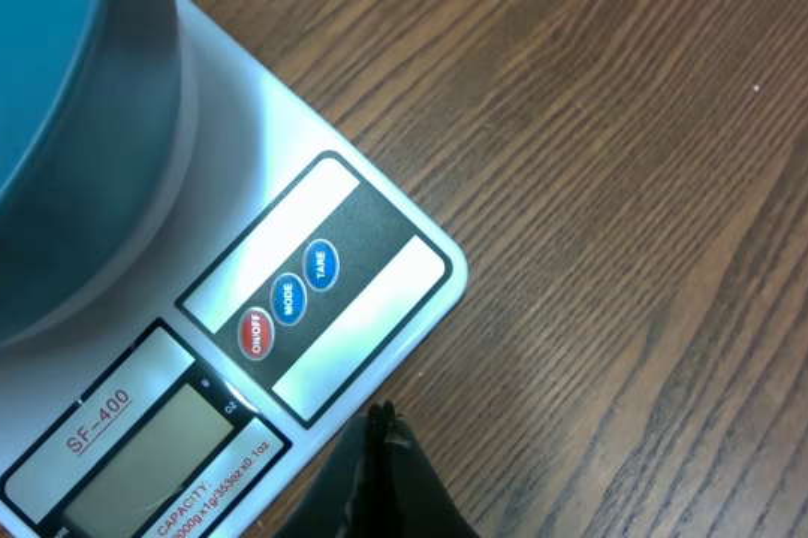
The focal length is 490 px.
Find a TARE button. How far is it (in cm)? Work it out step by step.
Position in the image: (288, 292)
Edge pixels: (288, 274), (288, 325)
Size in the image = 325 - 274 = 51 px
Real size ≈ 1.5 cm
Distance = focal length · real size / size in the image = 490 · 1.5 / 51 = 14.4 cm
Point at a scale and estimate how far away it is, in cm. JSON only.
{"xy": [138, 423], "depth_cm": 14.3}
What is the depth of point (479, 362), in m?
0.161
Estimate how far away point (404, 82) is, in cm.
17.7
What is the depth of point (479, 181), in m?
0.170
